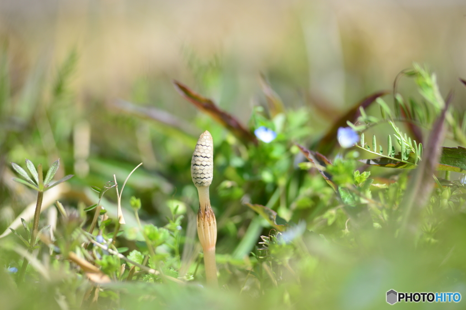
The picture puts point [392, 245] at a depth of 13 centimeters.
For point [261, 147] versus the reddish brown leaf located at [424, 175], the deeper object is point [261, 147].
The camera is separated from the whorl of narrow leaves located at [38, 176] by 15 centimeters.
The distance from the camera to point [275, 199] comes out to 22 centimeters.
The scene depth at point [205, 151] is 14 centimeters.
